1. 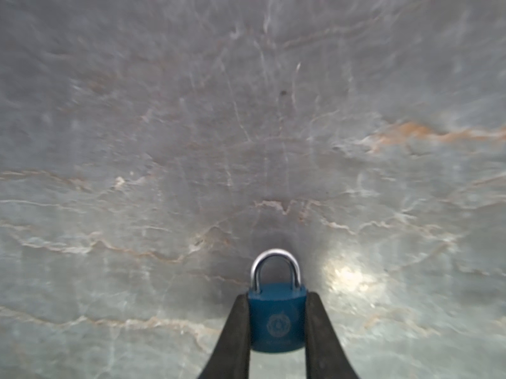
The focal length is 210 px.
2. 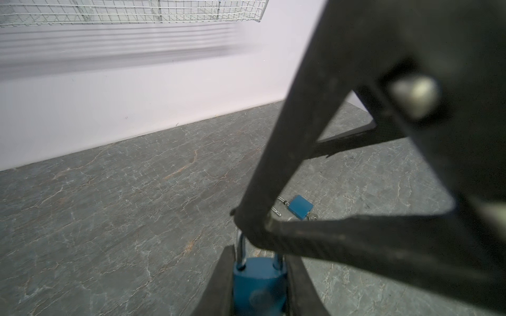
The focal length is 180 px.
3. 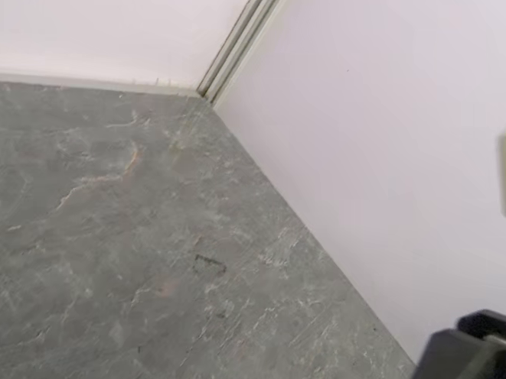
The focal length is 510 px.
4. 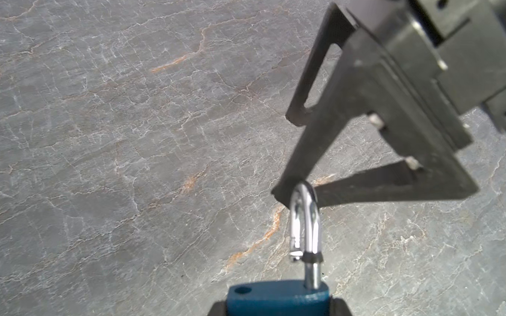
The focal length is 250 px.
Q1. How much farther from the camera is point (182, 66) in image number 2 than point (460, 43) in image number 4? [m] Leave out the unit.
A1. 0.432

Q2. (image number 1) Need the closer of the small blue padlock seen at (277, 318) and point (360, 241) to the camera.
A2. small blue padlock seen at (277, 318)

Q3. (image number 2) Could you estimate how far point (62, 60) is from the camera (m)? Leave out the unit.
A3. 0.385

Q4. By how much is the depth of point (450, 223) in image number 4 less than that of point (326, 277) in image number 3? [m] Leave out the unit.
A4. 0.401

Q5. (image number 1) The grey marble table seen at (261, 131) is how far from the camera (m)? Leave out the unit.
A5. 0.094

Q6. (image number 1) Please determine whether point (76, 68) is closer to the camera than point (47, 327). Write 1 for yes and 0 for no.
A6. 1

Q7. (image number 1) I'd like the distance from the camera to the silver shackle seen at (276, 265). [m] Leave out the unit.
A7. 0.104

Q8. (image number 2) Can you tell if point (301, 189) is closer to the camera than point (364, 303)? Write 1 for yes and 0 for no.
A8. 0

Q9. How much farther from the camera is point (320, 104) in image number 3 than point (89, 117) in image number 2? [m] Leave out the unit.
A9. 0.353

